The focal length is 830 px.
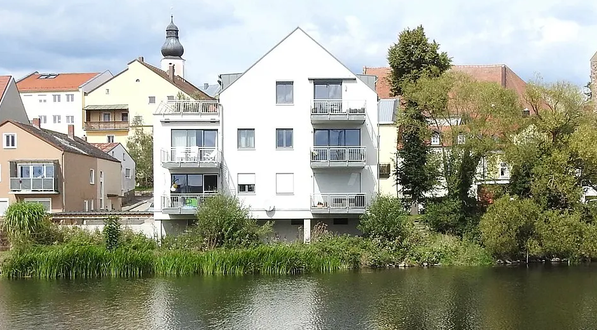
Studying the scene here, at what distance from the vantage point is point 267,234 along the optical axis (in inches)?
1829

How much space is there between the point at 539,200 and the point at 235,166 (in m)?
17.3

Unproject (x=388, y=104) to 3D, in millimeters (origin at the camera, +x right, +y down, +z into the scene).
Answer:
(5867, -3915, 54040)

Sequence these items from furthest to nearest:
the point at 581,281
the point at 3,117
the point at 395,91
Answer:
1. the point at 3,117
2. the point at 395,91
3. the point at 581,281

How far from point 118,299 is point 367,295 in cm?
880

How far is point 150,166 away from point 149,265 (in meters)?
36.5

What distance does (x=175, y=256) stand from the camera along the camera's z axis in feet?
132

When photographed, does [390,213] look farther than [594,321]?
Yes

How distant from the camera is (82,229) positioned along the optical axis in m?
44.9

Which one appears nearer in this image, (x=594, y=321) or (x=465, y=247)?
(x=594, y=321)

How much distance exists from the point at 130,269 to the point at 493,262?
19104mm

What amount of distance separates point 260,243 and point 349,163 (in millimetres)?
7841

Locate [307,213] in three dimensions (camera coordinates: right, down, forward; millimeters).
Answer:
(545, 2838, 47960)

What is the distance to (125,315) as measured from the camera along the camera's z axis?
25.3 meters

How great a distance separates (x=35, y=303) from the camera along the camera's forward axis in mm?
28666

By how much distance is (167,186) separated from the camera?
47.9m

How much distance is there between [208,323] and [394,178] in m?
29.4

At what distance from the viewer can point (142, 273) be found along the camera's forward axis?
3963 cm

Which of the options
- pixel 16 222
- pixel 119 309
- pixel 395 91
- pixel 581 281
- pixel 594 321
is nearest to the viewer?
pixel 594 321

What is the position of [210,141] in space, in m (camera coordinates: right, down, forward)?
(-4.98, -1.31, 48.02)

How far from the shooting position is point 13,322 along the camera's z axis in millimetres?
24158

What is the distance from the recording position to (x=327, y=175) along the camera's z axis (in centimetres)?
4868

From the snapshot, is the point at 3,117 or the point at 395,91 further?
the point at 3,117
